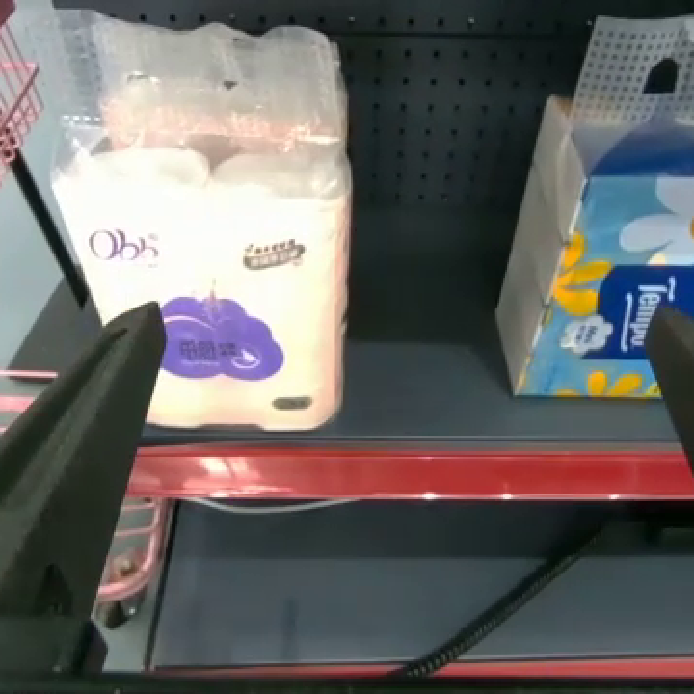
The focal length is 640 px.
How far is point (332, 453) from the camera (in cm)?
46.0
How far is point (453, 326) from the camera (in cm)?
53.2
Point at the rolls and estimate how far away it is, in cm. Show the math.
Pixel: (203, 230)
Edge pixels: (62, 216), (350, 226)
Apparent size = √((350 − 62)² + (226 − 216)²) = 288 px
Physical size ≈ 15.6 cm
Depth = focal length × physical size ÷ apparent size = 640 × 15.6 ÷ 288 = 34.7 cm
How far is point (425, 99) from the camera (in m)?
0.555
